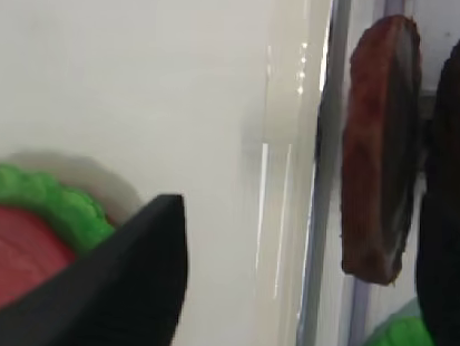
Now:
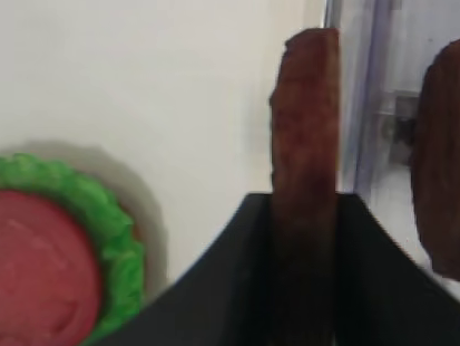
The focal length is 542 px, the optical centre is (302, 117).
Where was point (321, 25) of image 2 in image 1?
[328, 16]
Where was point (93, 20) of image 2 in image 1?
[81, 20]
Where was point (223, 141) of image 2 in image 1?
[222, 148]
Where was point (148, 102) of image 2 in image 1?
[141, 107]
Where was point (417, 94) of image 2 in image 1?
[433, 92]
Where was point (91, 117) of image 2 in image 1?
[81, 125]
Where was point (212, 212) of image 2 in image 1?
[211, 227]
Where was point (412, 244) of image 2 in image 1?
hidden
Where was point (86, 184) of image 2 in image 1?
[72, 197]
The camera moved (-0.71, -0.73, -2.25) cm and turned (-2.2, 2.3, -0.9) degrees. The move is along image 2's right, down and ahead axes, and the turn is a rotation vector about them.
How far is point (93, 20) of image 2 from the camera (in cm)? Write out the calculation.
Same point in image 1: (81, 20)
Lens distortion: small
With the camera's turn undone = (81, 20) rotated by (2.2, -2.3, 0.9) degrees = (55, -7)
Shift in x = 55 − 93 = -38 px
Pixels from centre = 55 − 302 = -247 px
Depth = (focal length × move right − pixels from centre × move ahead) / shift = (542 × (-0.71) − (-247) × (-2.25)) / (-38) = (-384.82 − 555.75) / (-38) = -940.57 / (-38) = 24.8 cm
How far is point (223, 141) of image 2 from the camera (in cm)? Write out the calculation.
Same point in image 1: (222, 148)
Lens distortion: small
With the camera's turn undone = (222, 148) rotated by (2.2, -2.3, 0.9) degrees = (199, 126)
Shift in x = 199 − 223 = -24 px
Pixels from centre = 199 − 302 = -103 px
Depth = (focal length × move right − pixels from centre × move ahead) / shift = (542 × (-0.71) − (-103) × (-2.25)) / (-24) = (-384.82 − 231.75) / (-24) = -616.57 / (-24) = 25.7 cm
